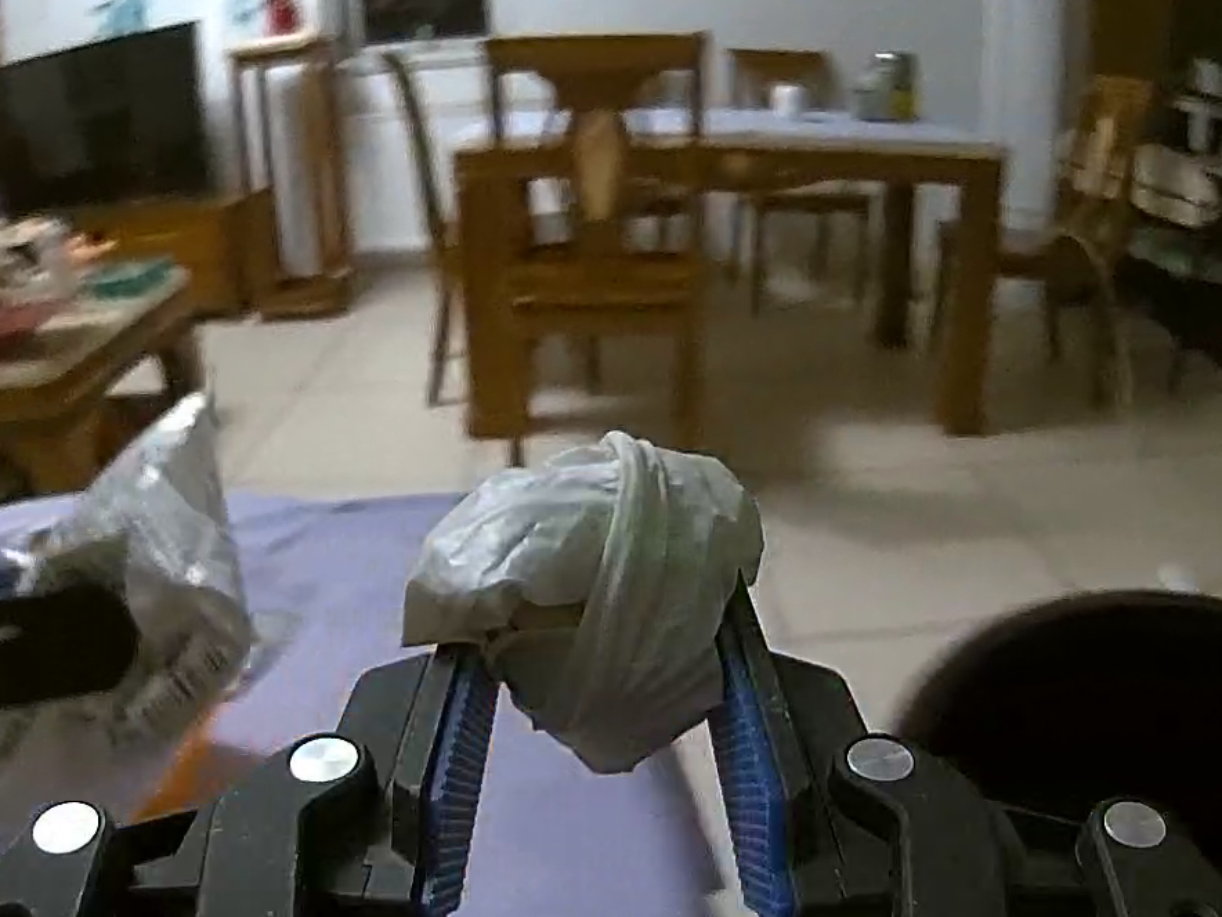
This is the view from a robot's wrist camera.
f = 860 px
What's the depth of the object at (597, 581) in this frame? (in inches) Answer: 4.5
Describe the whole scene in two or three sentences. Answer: A black gripper with blue-lined jaws holds a crumpled, pale wad of wrapped material above a lavender surface, with a shiny plastic package to the left and a round dark object to the right. Behind it is a room with a tiled floor, a wooden dining table and several wooden chairs. A dark screen on a wooden cabinet and part of another cluttered wooden table are at the left.
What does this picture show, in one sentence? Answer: A robotic-style gripper is holding a crumpled pale bundle in a home with wooden dining furniture in the background.
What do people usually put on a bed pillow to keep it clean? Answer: A pillowcase
